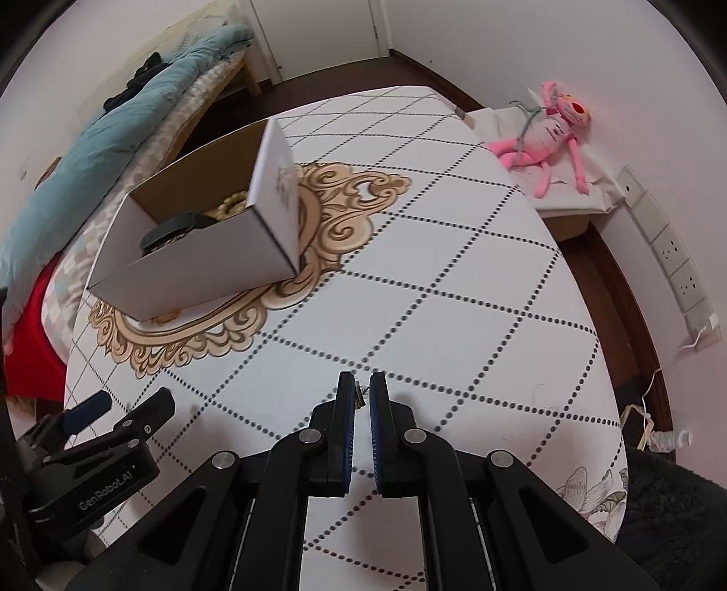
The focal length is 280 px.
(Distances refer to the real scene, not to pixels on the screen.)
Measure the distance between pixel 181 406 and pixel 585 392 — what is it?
271 mm

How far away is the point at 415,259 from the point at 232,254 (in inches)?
4.62

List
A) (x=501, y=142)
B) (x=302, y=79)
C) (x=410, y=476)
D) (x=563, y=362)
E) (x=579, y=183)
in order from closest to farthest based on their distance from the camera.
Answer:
(x=410, y=476) < (x=563, y=362) < (x=579, y=183) < (x=501, y=142) < (x=302, y=79)

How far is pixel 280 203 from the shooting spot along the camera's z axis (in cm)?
17.0

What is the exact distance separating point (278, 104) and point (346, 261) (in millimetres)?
1758

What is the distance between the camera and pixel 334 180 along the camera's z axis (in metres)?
0.230

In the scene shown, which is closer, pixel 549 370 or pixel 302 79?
pixel 549 370

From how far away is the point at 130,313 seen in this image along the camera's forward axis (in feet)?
0.626

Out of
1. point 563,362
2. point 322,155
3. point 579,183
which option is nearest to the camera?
point 563,362

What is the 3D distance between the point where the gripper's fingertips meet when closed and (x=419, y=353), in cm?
4.3

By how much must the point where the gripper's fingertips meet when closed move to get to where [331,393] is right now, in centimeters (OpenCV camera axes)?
(-1.8, 1.2, 2.6)

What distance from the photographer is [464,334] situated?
0.509 feet

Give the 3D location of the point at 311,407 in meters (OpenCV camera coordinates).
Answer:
(-0.029, 0.057, 0.153)

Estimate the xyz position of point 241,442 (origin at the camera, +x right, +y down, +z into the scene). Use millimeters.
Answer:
(-75, 83, 149)

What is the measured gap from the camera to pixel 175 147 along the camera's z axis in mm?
579

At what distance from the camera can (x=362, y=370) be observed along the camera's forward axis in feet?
0.515

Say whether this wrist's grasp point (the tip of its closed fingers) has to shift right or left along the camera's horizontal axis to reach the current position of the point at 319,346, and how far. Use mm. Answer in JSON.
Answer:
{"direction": "left", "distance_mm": 26}

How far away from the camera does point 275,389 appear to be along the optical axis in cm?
16.1

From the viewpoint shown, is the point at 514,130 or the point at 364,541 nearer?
the point at 364,541

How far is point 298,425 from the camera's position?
0.490ft

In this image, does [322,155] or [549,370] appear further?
[322,155]

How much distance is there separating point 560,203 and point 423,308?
1.777 ft

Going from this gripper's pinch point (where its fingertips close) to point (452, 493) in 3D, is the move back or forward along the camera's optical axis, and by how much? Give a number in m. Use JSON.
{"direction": "back", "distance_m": 0.081}

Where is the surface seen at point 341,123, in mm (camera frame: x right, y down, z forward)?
(-24, -219, 278)

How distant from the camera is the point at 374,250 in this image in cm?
19.0

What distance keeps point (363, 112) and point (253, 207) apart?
251 millimetres

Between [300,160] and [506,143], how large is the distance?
1.878 ft
